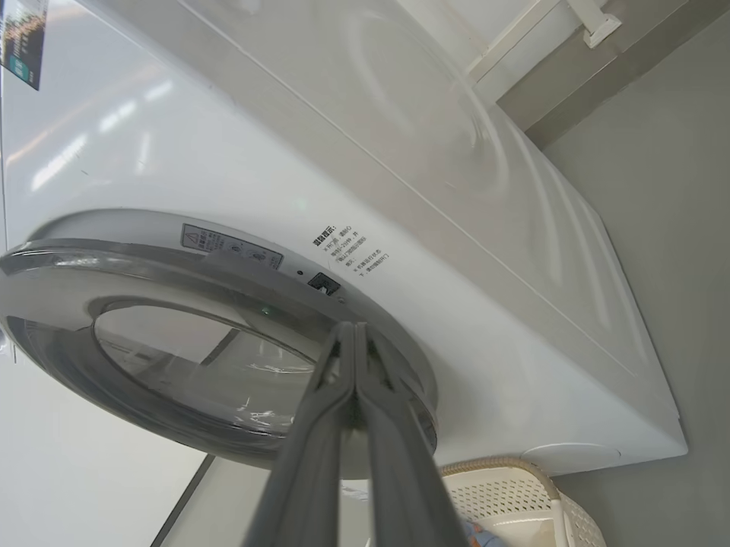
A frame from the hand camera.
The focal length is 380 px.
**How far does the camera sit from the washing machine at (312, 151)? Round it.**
Estimated at 8 in.

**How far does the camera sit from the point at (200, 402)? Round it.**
Estimated at 20 in.

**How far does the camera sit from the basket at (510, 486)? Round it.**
Estimated at 20 in.

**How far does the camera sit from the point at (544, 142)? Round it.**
Estimated at 35 in.

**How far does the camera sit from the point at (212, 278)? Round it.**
Estimated at 9 in.

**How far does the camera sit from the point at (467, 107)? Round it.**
Estimated at 18 in.

